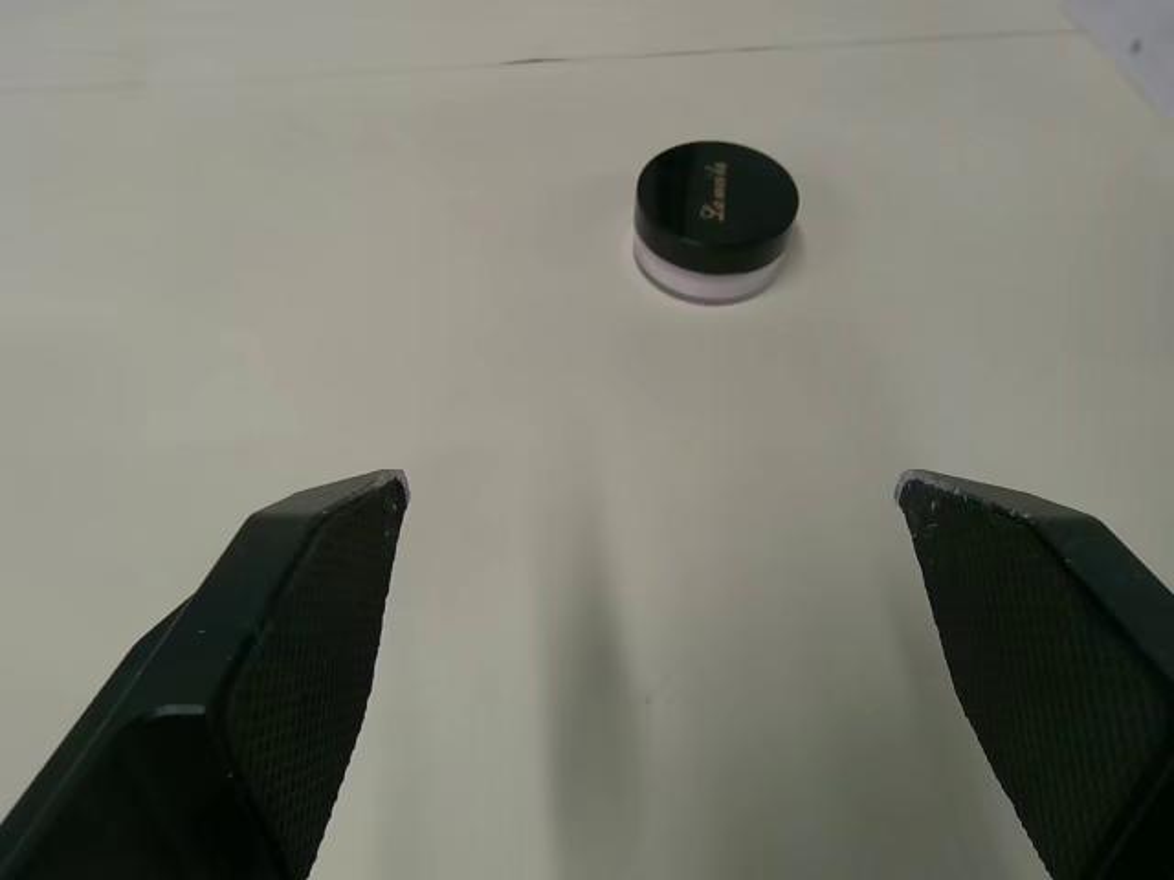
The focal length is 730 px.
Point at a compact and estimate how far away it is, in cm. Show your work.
Pixel: (716, 202)
Edges: (635, 211), (788, 233)
Apparent size = √((788 − 635)² + (233 − 211)²) = 155 px
True size ≈ 4.8 cm
Depth = focal length × true size / apparent size = 730 × 4.8 / 155 = 22.6 cm
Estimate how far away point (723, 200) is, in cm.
23.3
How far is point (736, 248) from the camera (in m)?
0.224
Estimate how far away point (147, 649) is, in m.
0.062
